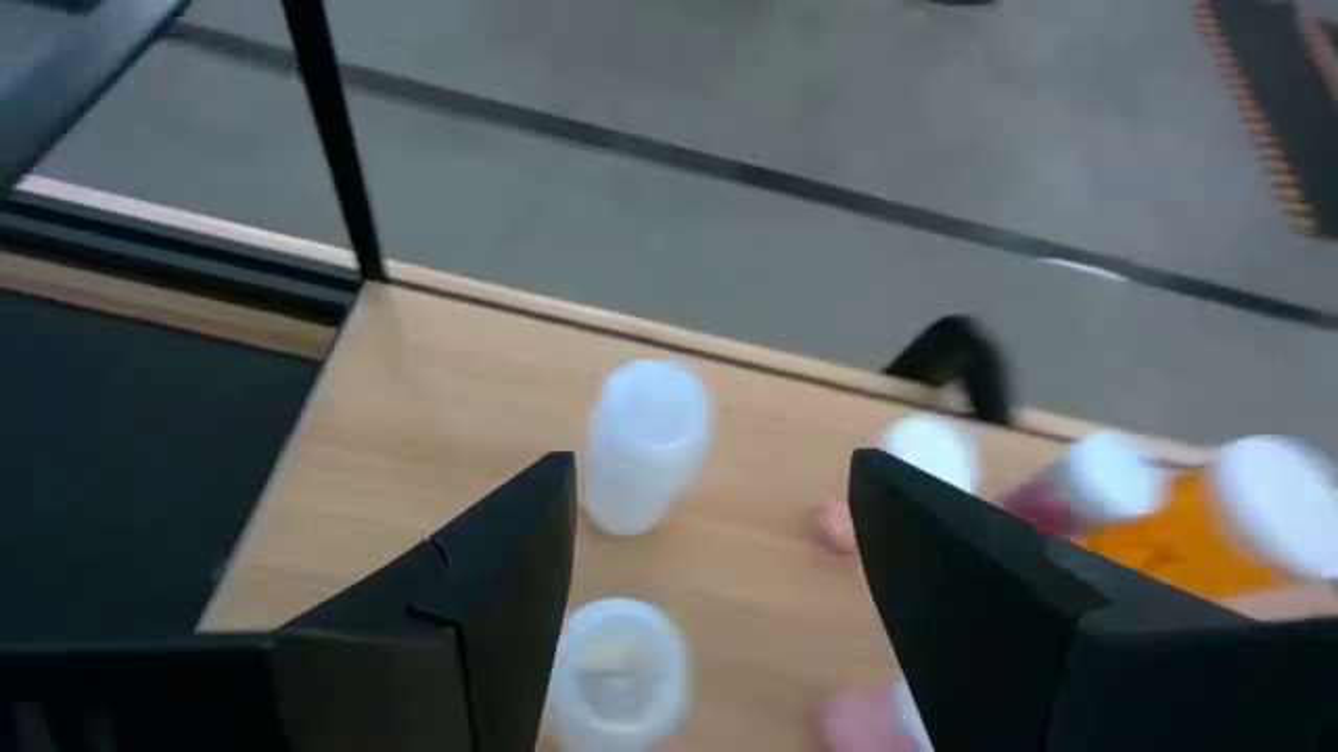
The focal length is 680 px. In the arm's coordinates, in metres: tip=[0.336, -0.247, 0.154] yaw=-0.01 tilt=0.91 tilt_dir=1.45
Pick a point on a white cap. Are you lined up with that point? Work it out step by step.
White cap: pixel (1270, 471)
Spot straight below the gripper: (643, 632)
Error right in the image ≈ 0.185 m
Error up in the image ≈ 0.041 m
Image right, in the arm's axes = (cos(yaw), sin(yaw)) = (cos(-0.01), sin(-0.01)) = (1.000, -0.010)
Image up, in the arm's axes = (-sin(yaw), cos(yaw)) = (0.010, 1.000)
Move = error right * image right + error up * image up = 0.185 * (1.000, -0.010) + 0.041 * (0.010, 1.000) = (0.185, 0.039) m
Target = tip + move = (0.336, -0.247) + (0.185, 0.039) = (0.521, -0.208) m
Length of the move = sqrt(0.185^2 + 0.039^2) = 0.189 m
Lined up (within 0.02 m)? 0.189 >= 0.02, so no
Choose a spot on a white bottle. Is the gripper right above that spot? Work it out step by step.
White bottle: pixel (653, 408)
Spot straight below the gripper: (643, 632)
Error right in the image ≈ -0.006 m
Error up in the image ≈ 0.045 m
Image right, in the arm's axes = (cos(yaw), sin(yaw)) = (cos(-0.01), sin(-0.01)) = (1.000, -0.010)
Image up, in the arm's axes = (-sin(yaw), cos(yaw)) = (0.010, 1.000)
Move = error right * image right + error up * image up = -0.006 * (1.000, -0.010) + 0.045 * (0.010, 1.000) = (-0.006, 0.045) m
Target = tip + move = (0.336, -0.247) + (-0.006, 0.045) = (0.330, -0.202) m
Length of the move = sqrt((-0.006)^2 + 0.045^2) = 0.045 m
Lined up (within 0.02 m)? 0.045 >= 0.02, so no
